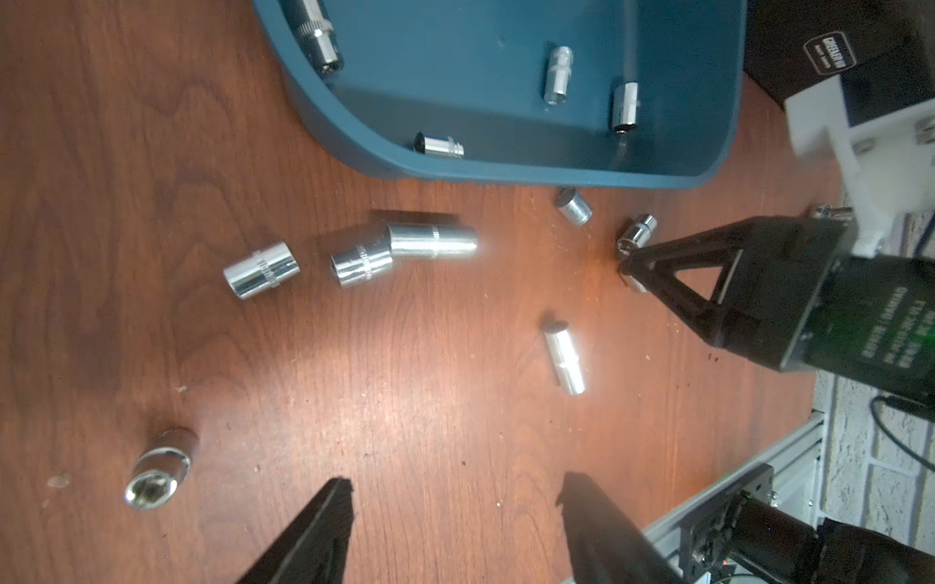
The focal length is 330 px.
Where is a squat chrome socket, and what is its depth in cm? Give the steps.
Position in the image: (163, 465)
Edge pixels: (142, 454), (180, 483)
Apparent size = sqrt((180 - 142)**2 + (483 - 454)**2) = 48 px
Physical size ~ 1.7 cm
Distance from the camera = focal length * physical size / apparent size = 330 * 1.7 / 48 = 11.7 cm
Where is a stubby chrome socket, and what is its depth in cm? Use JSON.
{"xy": [560, 59], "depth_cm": 19.1}
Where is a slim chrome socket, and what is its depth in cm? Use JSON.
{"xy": [271, 266], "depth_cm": 13.1}
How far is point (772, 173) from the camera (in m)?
0.36
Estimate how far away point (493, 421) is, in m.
0.21
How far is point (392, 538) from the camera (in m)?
0.19
